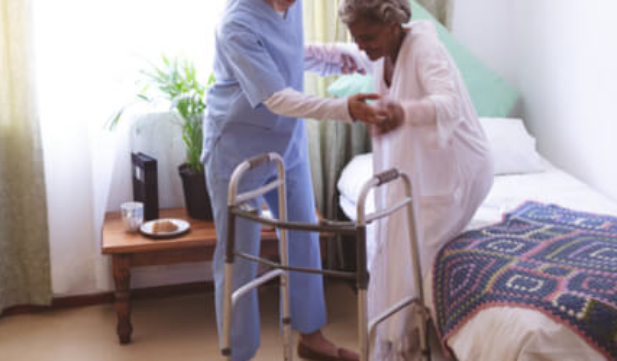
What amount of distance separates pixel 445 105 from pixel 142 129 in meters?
1.84

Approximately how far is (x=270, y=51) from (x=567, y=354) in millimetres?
1266

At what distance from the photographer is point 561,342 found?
6.38 ft

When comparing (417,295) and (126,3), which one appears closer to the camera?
(417,295)

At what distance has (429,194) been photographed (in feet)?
8.28

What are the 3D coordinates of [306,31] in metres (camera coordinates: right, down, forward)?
(-0.01, -0.70, 3.71)

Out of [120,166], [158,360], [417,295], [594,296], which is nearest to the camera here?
[594,296]

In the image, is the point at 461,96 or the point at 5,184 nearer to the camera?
the point at 461,96

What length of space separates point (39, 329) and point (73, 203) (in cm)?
58

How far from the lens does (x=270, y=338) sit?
335 centimetres

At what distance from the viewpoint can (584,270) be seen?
220 centimetres

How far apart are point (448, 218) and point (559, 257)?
0.37m

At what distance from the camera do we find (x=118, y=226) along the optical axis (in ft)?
11.6

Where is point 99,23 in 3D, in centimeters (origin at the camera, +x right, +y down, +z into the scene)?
(-95, -71, 358)

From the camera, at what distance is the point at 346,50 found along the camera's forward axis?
9.34 feet

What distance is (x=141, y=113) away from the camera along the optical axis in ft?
12.1

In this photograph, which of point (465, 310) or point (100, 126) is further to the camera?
point (100, 126)

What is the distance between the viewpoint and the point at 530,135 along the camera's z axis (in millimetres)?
3901

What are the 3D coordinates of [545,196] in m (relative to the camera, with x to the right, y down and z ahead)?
(0.92, 0.06, 3.10)

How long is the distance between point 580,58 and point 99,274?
2387 mm

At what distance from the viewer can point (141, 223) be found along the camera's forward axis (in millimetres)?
3480

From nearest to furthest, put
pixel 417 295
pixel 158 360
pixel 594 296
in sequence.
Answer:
pixel 594 296, pixel 417 295, pixel 158 360

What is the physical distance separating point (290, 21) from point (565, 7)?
1.51 metres
